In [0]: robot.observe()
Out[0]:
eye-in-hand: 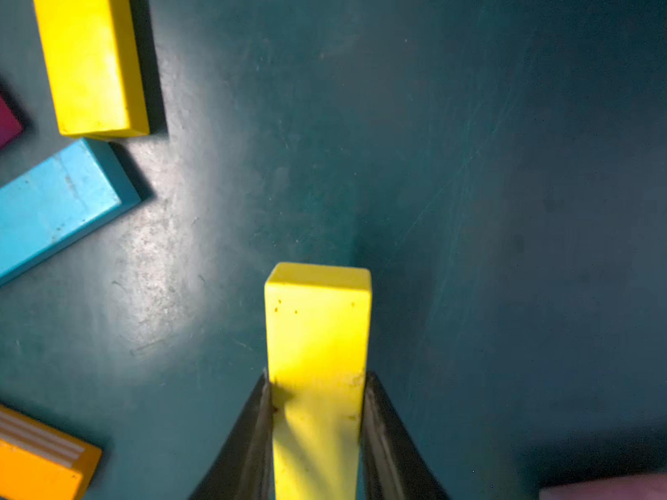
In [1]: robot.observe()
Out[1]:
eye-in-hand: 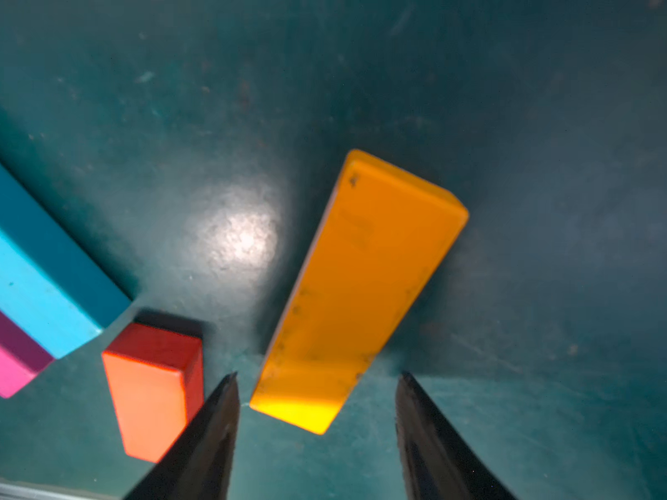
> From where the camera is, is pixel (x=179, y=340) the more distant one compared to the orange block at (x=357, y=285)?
Yes
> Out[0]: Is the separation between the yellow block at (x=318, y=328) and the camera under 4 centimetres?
No
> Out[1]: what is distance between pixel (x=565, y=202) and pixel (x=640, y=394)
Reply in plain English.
I get 7.5 centimetres.
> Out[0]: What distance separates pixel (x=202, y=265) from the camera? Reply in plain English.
Estimated at 13.2 centimetres.
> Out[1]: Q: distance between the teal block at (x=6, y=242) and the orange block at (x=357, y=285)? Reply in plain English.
I'd say 10.3 centimetres.
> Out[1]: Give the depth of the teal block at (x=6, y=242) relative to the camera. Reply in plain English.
The teal block at (x=6, y=242) sits about 7.4 centimetres away.
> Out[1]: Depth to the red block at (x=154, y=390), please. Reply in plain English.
It's 9.8 centimetres away.
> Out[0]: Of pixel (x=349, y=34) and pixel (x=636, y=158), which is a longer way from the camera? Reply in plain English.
Pixel (x=636, y=158) is farther.
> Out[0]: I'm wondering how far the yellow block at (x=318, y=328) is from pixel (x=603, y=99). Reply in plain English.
About 16.5 centimetres apart.
